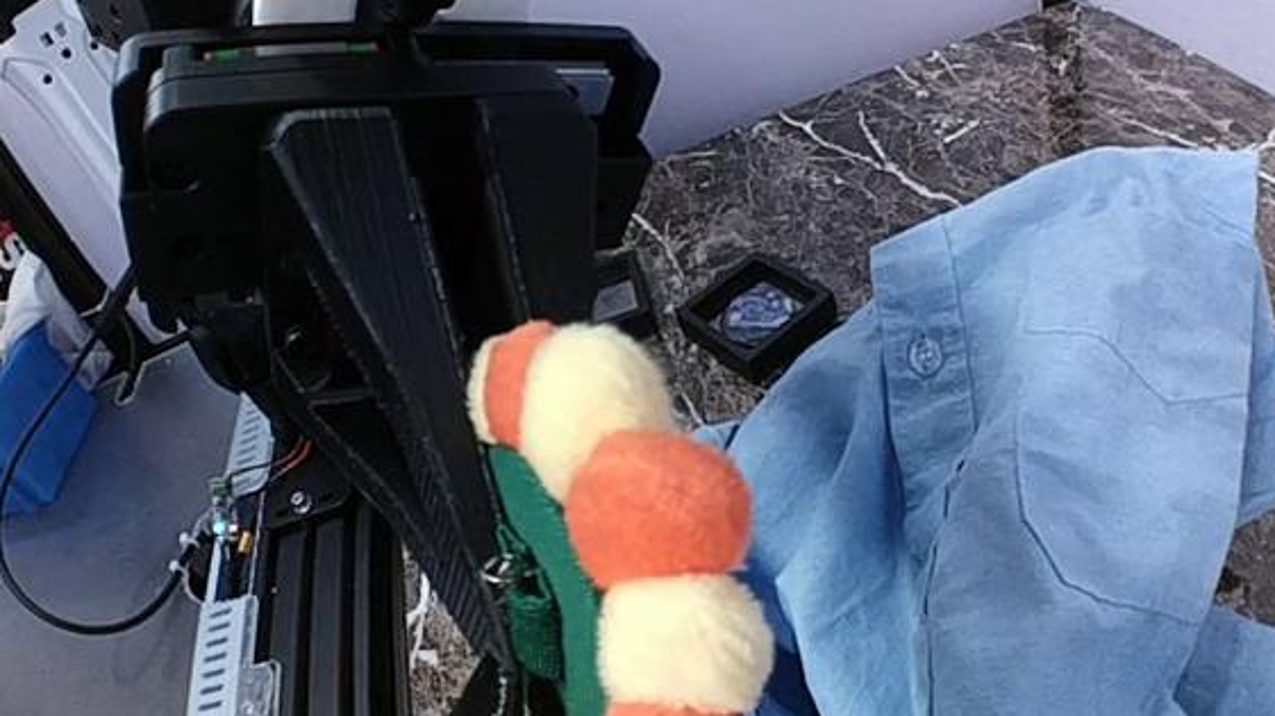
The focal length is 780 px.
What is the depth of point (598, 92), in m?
0.15
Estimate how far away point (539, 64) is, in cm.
14.3
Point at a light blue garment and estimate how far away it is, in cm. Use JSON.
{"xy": [1007, 473], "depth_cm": 18.4}
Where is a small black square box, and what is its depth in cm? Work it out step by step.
Pixel: (764, 310)
Edges: (712, 352), (807, 278)
Size in the image = sqrt((807 - 712)^2 + (352 - 278)^2) = 120 px
Physical size: about 7.3 cm
Depth = focal length * physical size / size in the image = 780 * 7.3 / 120 = 47.5 cm
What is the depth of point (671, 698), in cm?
5.7
